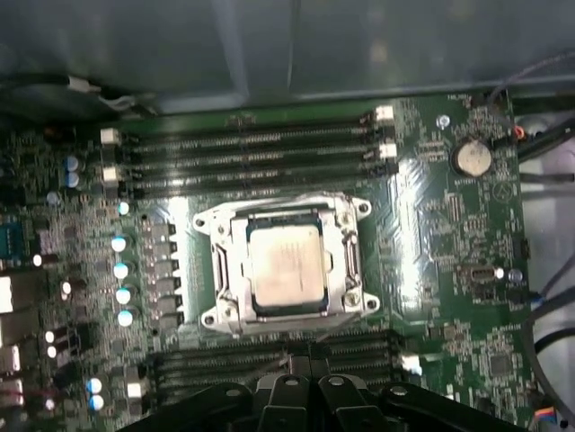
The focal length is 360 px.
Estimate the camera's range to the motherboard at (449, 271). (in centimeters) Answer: approximately 21.1 centimeters
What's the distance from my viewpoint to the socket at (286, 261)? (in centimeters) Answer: approximately 20.0 centimeters
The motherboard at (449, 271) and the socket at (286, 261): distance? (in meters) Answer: approximately 0.098 meters
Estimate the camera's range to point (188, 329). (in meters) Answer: approximately 0.206 meters
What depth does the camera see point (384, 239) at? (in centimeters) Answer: approximately 21.0 centimeters
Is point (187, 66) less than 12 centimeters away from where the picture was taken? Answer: nope
